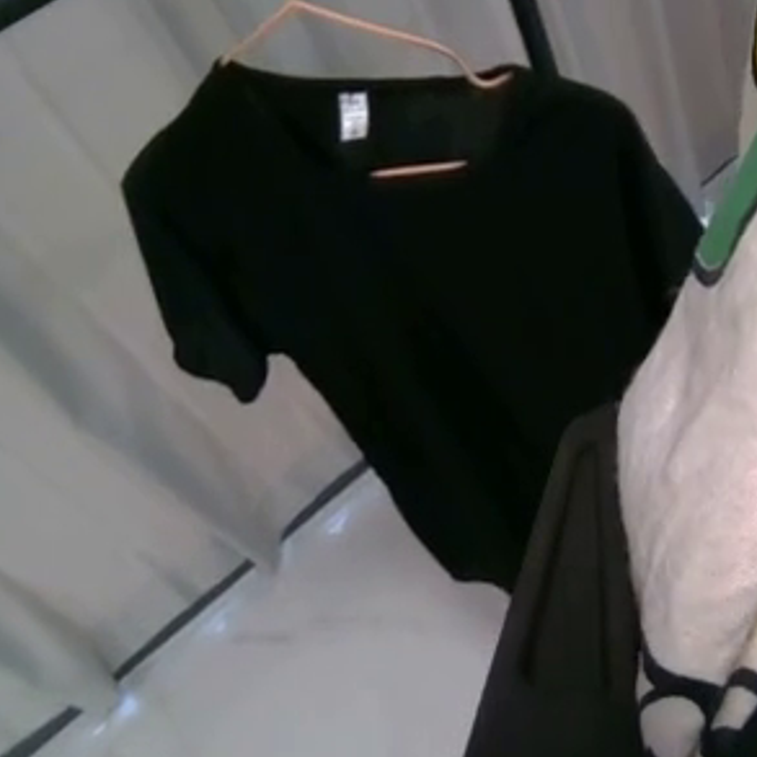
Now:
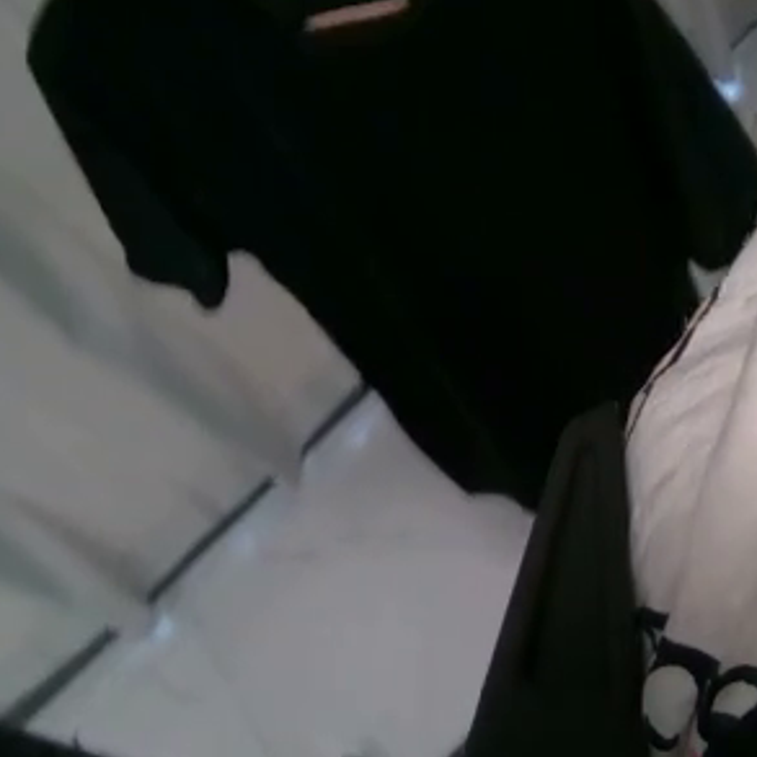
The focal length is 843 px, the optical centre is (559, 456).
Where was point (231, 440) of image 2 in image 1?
[214, 523]
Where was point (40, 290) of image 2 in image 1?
[51, 371]
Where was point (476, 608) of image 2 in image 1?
[449, 697]
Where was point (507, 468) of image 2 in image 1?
[497, 556]
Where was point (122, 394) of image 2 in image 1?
[115, 473]
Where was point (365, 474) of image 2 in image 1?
[344, 560]
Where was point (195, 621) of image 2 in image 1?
[160, 703]
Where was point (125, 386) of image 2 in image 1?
[119, 465]
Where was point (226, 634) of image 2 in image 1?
[193, 716]
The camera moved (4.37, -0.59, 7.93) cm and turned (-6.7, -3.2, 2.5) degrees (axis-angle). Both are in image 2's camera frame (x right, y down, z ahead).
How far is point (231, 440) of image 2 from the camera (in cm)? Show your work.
Match in image 1: (214, 523)
Lens distortion: small
With the camera's turn undone = (214, 523) rotated by (6.7, 3.2, -2.5) degrees = (270, 438)
Disparity in x = 270 - 231 = 39 px
Pixels from centre = 270 - 559 = -289 px
Depth = (focal length * move right - pixels from centre * move ahead) / disparity = (843 * 4.37 - (-289) * 7.93) / 39 = (3683.91 - (-2291.77)) / 39 = 5975.68 / 39 = 153.2 cm
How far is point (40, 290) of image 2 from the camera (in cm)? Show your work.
Match in image 1: (51, 371)
Lens distortion: too large to triangulate
Estimated depth ≈ 119.7 cm
